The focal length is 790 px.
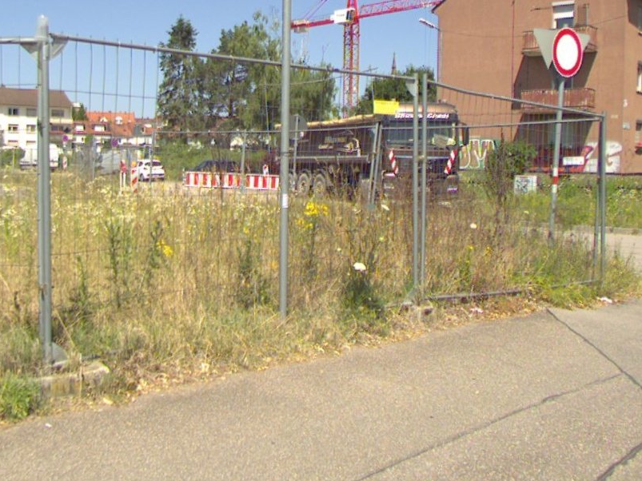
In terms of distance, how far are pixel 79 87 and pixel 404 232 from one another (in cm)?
340

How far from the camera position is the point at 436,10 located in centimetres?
4333

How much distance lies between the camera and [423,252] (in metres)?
7.03

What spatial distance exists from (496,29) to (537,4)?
7.43 ft

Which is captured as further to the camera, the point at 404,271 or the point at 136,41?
the point at 404,271

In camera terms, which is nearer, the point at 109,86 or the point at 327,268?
the point at 109,86

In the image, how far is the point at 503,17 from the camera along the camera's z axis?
41.5 metres

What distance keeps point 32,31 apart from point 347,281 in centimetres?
330

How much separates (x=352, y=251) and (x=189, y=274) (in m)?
1.55

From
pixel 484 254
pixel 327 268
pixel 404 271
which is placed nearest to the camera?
pixel 327 268

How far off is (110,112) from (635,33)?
1537 inches

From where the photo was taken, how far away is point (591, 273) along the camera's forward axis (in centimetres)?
878

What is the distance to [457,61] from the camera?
4299cm

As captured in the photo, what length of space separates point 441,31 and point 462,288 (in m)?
37.9

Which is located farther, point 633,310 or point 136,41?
point 633,310

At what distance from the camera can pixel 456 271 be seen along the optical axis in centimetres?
713

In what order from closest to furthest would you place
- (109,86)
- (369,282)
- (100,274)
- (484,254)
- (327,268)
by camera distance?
(109,86) < (100,274) < (327,268) < (369,282) < (484,254)

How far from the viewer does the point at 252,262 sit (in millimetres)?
5880

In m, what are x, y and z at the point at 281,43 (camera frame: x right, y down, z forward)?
(-3.31, -15.68, 64.80)

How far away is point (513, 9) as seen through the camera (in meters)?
41.1

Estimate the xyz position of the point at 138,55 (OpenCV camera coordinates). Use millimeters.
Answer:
(-1113, -1083, 4663)

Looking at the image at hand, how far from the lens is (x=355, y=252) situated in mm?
7232

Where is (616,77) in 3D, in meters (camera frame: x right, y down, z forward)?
(13.40, -7.36, 38.86)
